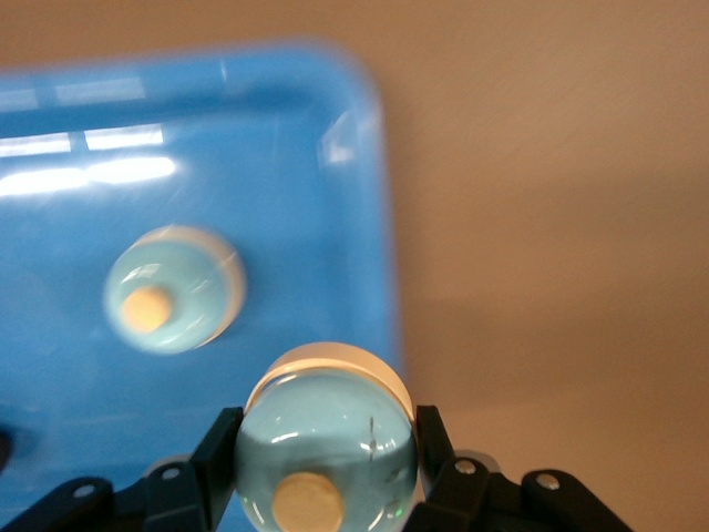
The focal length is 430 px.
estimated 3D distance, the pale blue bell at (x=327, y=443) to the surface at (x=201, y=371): 6 inches
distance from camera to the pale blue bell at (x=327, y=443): 5 inches
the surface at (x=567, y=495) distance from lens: 4 inches
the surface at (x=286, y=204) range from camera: 9 inches
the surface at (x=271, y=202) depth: 9 inches
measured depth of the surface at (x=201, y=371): 10 inches
